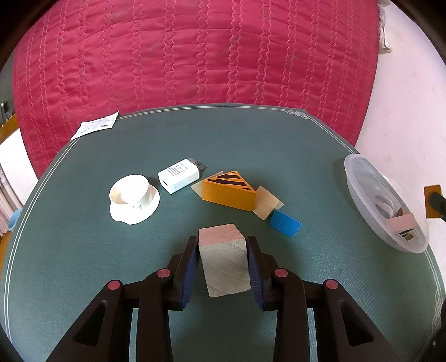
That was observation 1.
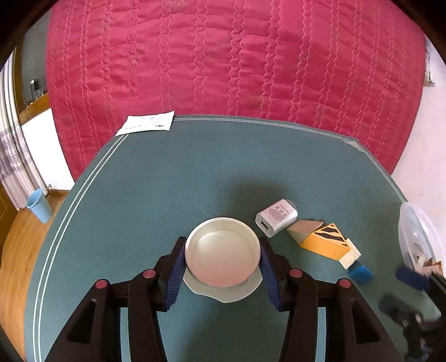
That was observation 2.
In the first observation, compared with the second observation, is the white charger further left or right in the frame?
left
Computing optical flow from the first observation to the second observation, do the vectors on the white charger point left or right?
right
